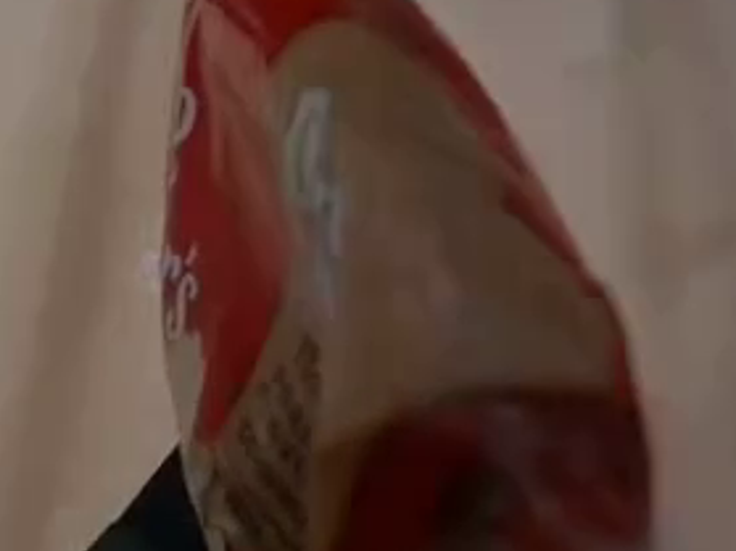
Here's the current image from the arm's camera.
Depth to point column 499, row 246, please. around 6 cm
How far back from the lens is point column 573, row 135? around 48 cm
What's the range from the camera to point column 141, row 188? around 43 cm
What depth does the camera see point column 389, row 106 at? around 7 cm
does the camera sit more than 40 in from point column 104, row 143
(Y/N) N
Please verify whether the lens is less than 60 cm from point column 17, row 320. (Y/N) Y
